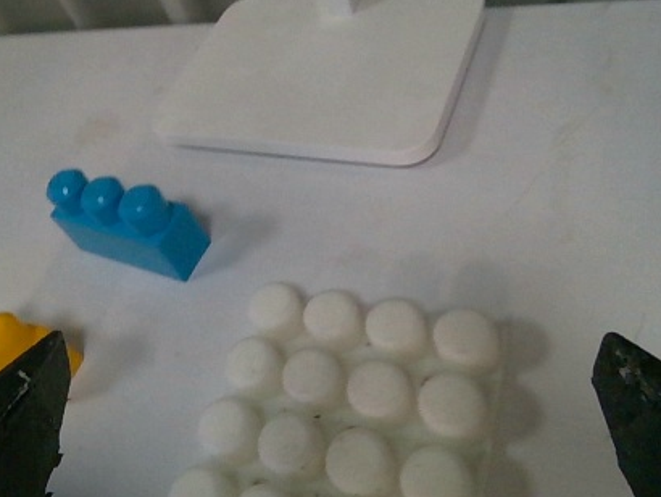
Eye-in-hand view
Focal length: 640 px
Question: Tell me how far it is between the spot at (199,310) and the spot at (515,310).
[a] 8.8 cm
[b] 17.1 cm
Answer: b

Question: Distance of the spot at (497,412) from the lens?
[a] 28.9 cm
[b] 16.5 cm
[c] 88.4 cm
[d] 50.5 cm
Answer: a

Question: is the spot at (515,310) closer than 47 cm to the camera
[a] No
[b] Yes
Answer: b

